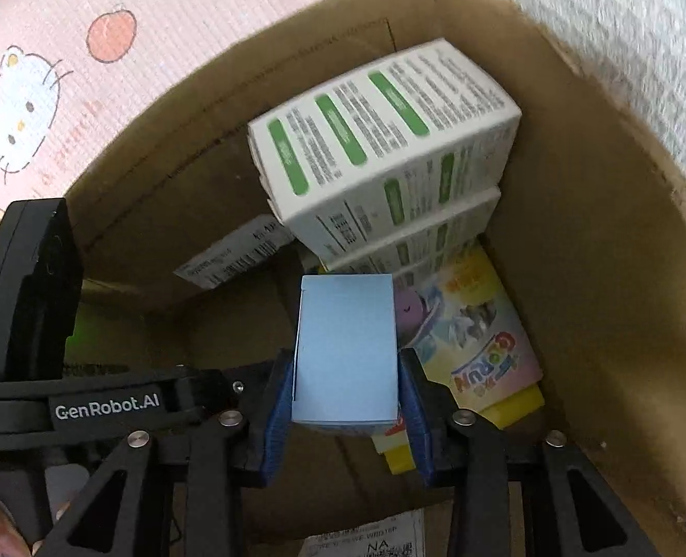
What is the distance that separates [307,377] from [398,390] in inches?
1.23

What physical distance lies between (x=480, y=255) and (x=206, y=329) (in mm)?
242

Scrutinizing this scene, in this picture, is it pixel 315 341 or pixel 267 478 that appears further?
pixel 315 341

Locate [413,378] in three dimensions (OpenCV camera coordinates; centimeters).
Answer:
(2.2, 3.2, 9.5)

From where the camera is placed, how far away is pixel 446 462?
63mm

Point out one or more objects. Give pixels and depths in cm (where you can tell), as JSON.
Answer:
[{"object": "cardboard box", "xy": [601, 245]}, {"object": "light blue carton", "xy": [346, 349], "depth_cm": 10.8}, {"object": "pink Hello Kitty cloth", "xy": [33, 80]}, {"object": "colourful flat pack", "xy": [477, 339]}]

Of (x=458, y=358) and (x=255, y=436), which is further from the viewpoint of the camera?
(x=458, y=358)

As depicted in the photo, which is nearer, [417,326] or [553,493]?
[553,493]

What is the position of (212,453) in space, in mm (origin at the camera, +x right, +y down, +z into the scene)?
(-29, 40, 60)

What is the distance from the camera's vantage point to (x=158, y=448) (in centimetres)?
6.1

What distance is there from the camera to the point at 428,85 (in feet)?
0.31

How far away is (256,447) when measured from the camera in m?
0.07

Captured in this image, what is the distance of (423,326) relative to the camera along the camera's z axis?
8.69 inches

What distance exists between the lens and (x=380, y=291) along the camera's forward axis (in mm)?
121

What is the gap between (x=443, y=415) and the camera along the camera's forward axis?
0.08m

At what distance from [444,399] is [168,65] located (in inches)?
16.65

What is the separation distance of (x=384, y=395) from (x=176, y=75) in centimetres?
40.2

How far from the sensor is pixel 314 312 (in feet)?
0.38
